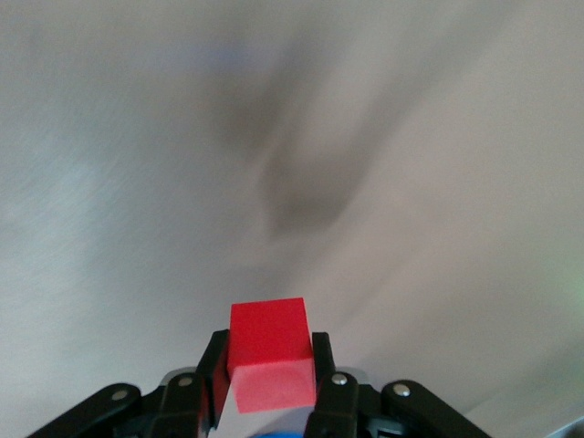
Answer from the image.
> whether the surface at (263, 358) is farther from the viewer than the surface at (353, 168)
No
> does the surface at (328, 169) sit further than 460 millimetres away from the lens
No
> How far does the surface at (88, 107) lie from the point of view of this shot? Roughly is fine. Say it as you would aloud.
One hundred fifty-five millimetres
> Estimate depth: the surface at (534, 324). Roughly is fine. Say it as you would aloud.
Three hundred sixty-eight millimetres
